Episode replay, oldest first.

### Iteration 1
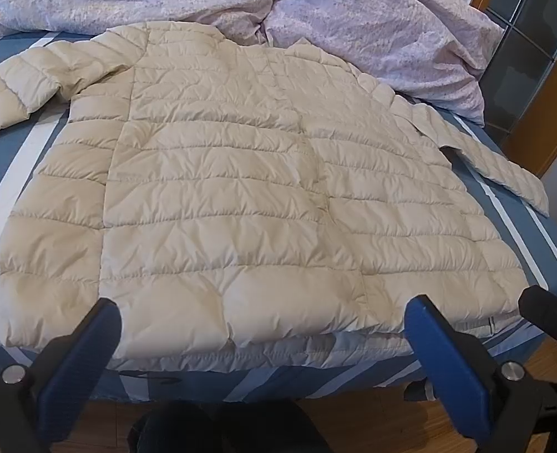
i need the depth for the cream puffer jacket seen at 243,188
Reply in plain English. About 28.2 centimetres.
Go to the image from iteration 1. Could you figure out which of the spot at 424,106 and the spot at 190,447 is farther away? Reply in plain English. The spot at 424,106, it's more distant.
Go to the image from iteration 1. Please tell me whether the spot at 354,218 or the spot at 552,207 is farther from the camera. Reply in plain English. The more distant is the spot at 552,207.

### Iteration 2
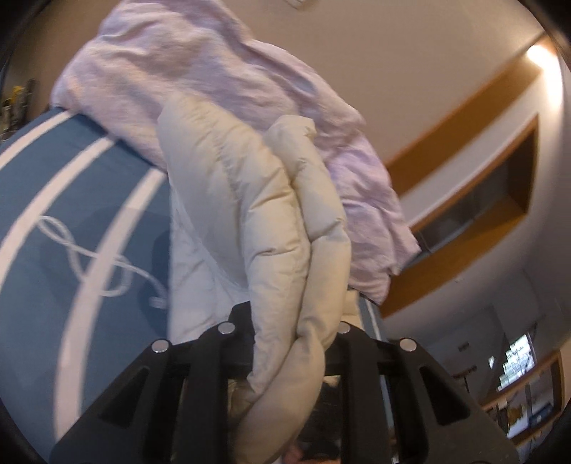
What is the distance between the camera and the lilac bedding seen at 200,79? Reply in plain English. The depth is 31.0 centimetres.
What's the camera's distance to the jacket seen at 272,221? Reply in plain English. Depth: 8.7 centimetres.
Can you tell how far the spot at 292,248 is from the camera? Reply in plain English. 8.4 centimetres or so.

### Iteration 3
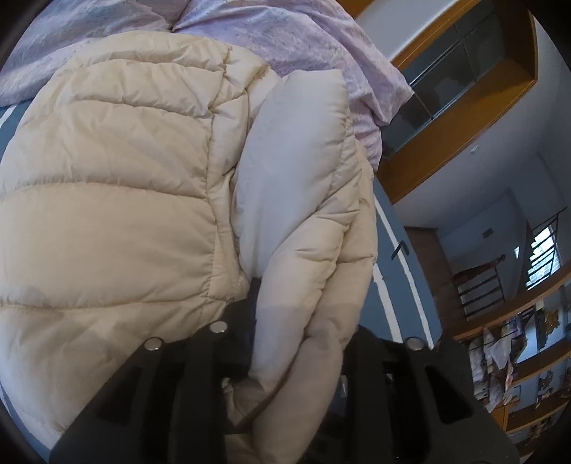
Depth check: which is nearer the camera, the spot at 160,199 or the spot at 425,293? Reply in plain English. The spot at 160,199 is nearer.
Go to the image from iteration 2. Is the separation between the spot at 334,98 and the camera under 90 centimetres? yes
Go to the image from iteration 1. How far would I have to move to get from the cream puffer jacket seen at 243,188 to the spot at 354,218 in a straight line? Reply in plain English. Roughly 11.2 centimetres in a straight line.
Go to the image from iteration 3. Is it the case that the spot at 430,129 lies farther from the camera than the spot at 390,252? yes
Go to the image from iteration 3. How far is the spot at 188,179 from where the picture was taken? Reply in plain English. Roughly 12.4 centimetres from the viewpoint.
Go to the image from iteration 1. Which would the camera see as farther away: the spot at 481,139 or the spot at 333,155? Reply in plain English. It's the spot at 481,139.
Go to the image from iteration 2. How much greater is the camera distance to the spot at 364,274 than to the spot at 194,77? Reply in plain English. Close to 34.7 centimetres.
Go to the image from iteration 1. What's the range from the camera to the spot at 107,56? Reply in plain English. About 38.4 centimetres.
